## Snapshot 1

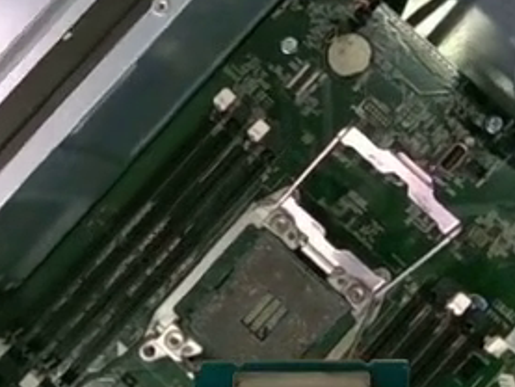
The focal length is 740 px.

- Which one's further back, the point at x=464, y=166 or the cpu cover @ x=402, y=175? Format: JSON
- {"estimate": "point at x=464, y=166"}
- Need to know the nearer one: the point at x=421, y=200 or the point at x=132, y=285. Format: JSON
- {"estimate": "point at x=421, y=200"}
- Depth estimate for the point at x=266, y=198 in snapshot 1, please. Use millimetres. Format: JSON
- {"estimate_mm": 336}
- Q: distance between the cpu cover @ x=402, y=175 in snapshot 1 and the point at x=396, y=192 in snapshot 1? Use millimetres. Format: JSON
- {"estimate_mm": 49}
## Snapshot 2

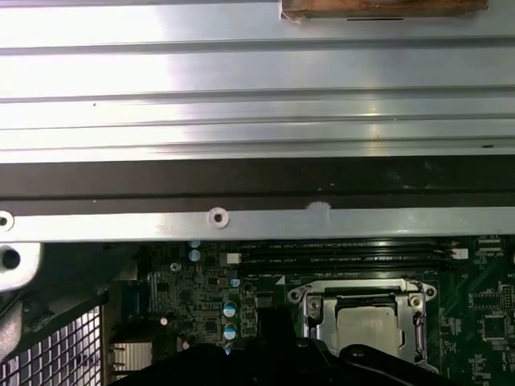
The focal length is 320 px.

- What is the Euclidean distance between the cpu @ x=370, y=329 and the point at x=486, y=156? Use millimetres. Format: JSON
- {"estimate_mm": 171}
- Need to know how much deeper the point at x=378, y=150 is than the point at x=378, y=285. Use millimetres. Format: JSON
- {"estimate_mm": 41}
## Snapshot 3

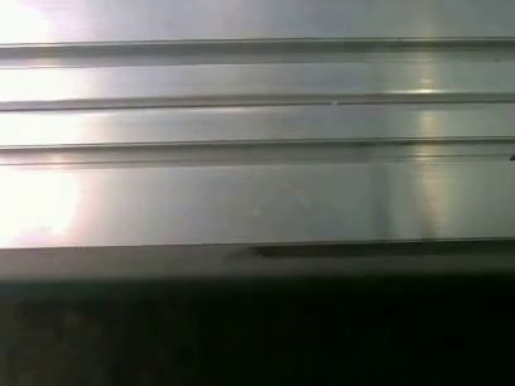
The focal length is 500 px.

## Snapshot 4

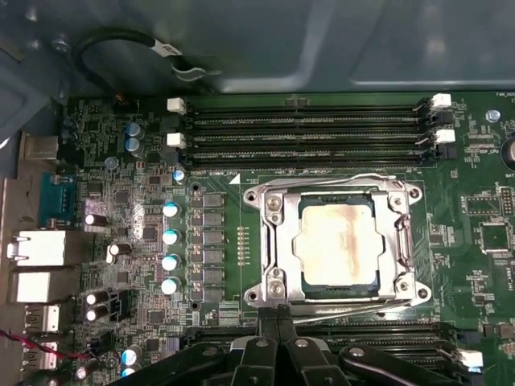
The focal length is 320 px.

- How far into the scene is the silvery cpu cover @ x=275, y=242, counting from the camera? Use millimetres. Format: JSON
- {"estimate_mm": 175}
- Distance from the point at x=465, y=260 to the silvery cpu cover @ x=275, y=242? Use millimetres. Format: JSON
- {"estimate_mm": 108}
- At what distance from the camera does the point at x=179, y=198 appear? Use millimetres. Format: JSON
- {"estimate_mm": 183}
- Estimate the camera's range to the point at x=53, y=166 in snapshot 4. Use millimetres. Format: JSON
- {"estimate_mm": 181}
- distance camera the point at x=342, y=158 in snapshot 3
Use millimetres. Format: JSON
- {"estimate_mm": 211}
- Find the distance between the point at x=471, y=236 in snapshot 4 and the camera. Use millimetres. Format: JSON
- {"estimate_mm": 181}
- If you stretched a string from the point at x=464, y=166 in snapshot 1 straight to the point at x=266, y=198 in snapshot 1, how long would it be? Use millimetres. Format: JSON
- {"estimate_mm": 91}
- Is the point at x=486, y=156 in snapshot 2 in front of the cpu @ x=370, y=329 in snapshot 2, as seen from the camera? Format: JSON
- {"estimate": true}
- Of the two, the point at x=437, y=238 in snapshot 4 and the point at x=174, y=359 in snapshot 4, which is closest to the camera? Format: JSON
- {"estimate": "point at x=174, y=359 in snapshot 4"}
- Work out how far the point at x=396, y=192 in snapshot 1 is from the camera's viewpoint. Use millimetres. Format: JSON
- {"estimate_mm": 337}
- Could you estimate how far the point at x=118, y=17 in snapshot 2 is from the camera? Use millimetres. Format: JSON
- {"estimate_mm": 248}
